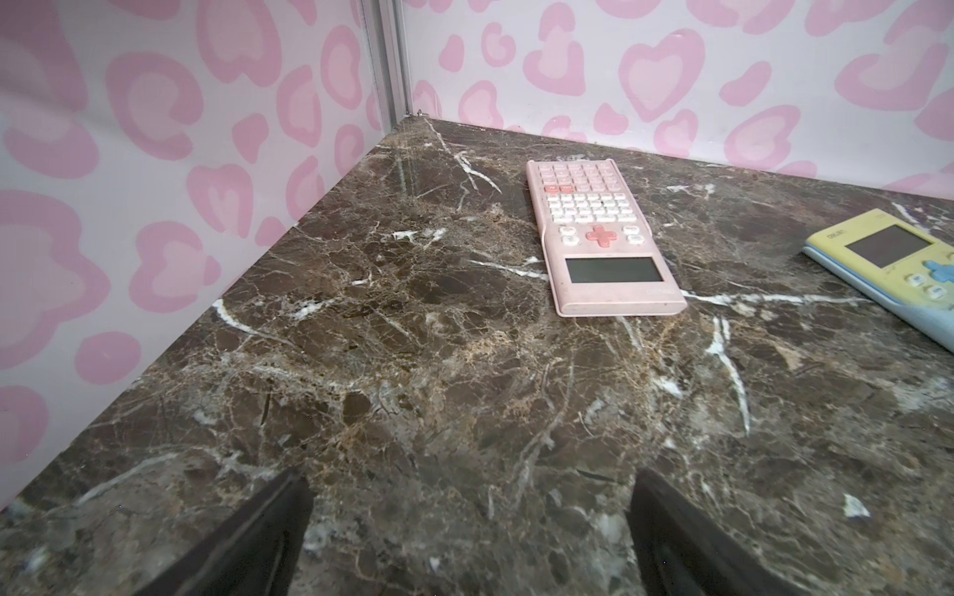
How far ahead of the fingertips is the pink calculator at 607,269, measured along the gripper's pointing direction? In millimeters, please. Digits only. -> 144
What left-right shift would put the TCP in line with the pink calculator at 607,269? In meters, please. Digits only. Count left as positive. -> -0.093
